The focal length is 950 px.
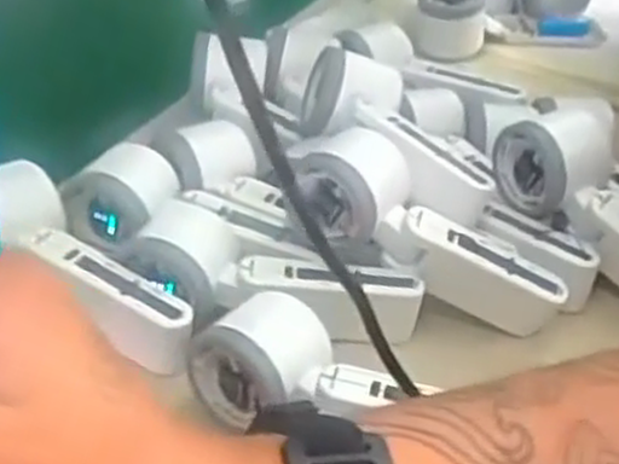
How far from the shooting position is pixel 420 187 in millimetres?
553

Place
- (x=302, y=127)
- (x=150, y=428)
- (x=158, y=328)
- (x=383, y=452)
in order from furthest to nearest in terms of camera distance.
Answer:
(x=302, y=127) > (x=158, y=328) > (x=383, y=452) > (x=150, y=428)

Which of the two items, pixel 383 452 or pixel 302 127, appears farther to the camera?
pixel 302 127

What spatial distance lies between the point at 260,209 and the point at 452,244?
0.12m

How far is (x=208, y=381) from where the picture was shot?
47.7 cm

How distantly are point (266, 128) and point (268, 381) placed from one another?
0.20 metres

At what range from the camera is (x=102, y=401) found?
23.8 centimetres

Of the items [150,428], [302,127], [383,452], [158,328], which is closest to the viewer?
[150,428]

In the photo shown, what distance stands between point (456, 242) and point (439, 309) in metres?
0.05

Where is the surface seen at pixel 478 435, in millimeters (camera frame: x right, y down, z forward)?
(55, 66, 306)

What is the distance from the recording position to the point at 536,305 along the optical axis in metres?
0.53

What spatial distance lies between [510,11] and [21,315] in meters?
0.71

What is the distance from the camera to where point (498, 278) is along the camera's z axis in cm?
52.1

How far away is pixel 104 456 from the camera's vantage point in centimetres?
23.7

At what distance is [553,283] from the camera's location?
1.730 feet

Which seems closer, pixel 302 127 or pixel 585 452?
pixel 585 452

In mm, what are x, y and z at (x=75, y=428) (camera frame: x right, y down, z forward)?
(-56, 47, 230)

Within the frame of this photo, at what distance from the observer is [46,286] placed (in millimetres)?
242

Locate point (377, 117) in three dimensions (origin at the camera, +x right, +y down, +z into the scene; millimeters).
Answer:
(41, -68, 565)

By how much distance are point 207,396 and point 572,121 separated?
27.5 cm

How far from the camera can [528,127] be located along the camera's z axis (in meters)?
0.56

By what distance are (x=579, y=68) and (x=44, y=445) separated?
2.387 feet

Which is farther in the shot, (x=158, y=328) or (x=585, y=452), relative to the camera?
(x=158, y=328)
